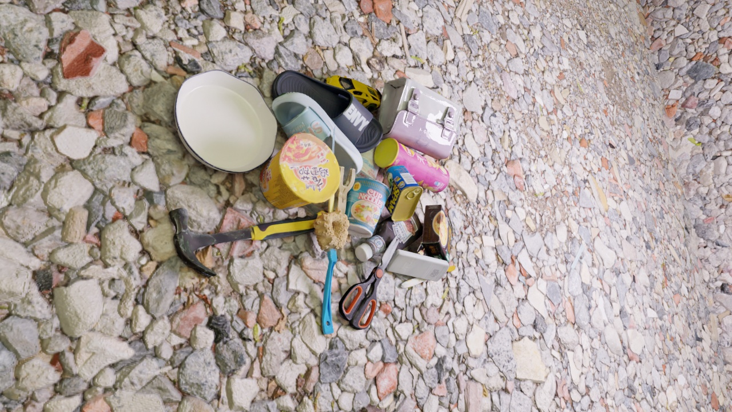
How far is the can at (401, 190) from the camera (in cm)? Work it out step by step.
Edge pixels: (403, 166), (402, 221)
True size across the view ≈ 12.4 cm
Size in the image = √((403 − 402)² + (221 − 166)²) = 55 px
Focal length ≈ 520 px
Distance from the camera = focal length × true size ÷ size in the image = 520 × 12.4 ÷ 55 = 117.2 cm
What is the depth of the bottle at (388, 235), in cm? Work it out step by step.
Edge pixels: (355, 248), (421, 225)
True size across the view ≈ 15.9 cm
Size in the image = √((421 − 355)² + (248 − 225)²) = 70 px
Distance from the camera = focal length × true size ÷ size in the image = 520 × 15.9 ÷ 70 = 118.1 cm
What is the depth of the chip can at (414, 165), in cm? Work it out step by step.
Edge pixels: (375, 147), (448, 183)
True size across the view ≈ 19.6 cm
Size in the image = √((448 − 375)² + (183 − 147)²) = 81 px
Distance from the camera = focal length × true size ÷ size in the image = 520 × 19.6 ÷ 81 = 125.8 cm
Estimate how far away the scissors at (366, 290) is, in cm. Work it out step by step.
Edge pixels: (395, 237), (356, 329)
True size across the view ≈ 21.5 cm
Size in the image = √((395 − 356)² + (329 − 237)²) = 100 px
Distance from the camera = focal length × true size ÷ size in the image = 520 × 21.5 ÷ 100 = 111.8 cm
